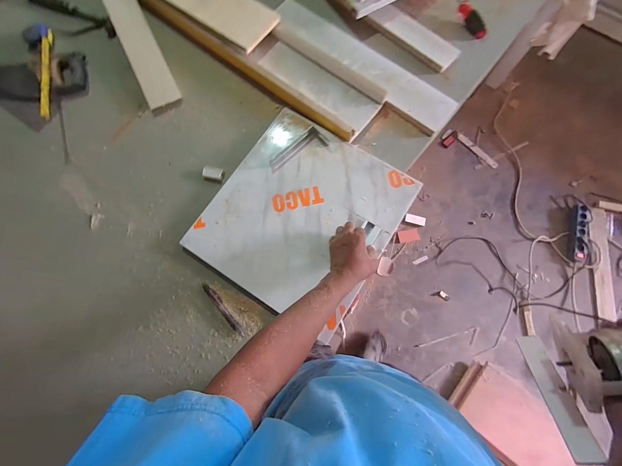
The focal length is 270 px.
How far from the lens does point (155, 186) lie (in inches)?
26.11

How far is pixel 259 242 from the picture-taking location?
23.58 inches

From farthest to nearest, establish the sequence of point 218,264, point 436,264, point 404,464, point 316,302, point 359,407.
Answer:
point 436,264
point 218,264
point 316,302
point 359,407
point 404,464

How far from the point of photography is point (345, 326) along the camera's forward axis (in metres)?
1.332

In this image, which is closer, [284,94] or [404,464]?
[404,464]

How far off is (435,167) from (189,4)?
4.405 feet

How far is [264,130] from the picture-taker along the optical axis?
0.701 m

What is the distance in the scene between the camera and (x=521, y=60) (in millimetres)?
1603

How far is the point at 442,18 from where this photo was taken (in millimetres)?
793

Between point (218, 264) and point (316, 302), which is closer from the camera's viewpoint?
point (316, 302)

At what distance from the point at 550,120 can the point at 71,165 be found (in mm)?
2236

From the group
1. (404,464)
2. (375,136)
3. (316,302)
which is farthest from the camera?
(375,136)

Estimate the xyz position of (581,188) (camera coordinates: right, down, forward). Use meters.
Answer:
(1.513, -0.247, 1.528)

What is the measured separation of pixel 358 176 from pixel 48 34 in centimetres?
97.2

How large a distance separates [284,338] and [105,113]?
2.566 feet

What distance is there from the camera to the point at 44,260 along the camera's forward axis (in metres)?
1.011

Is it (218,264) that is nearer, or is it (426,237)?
(218,264)

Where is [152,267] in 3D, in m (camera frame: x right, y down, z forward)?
(-0.353, 0.078, 0.609)

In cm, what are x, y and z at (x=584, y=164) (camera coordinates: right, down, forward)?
(158.2, -39.6, 157.9)

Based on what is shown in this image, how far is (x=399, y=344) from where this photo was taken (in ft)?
4.391

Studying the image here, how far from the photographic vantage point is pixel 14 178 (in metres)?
0.881

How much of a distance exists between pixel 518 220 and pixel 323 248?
1423 millimetres

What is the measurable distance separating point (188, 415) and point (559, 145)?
2144mm
